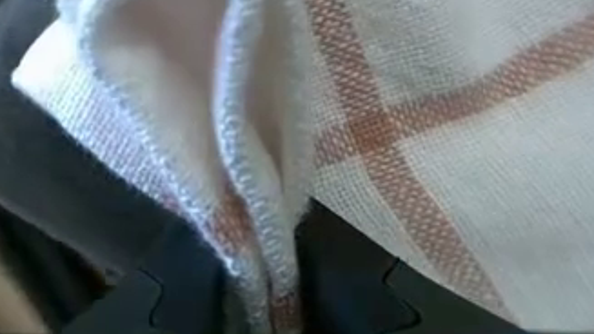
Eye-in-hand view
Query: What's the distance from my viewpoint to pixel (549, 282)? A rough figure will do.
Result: about 183 mm
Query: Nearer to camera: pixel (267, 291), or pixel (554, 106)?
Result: pixel (267, 291)
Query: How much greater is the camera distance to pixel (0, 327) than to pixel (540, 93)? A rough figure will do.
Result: about 39 mm
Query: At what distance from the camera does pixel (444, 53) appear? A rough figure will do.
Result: about 156 mm
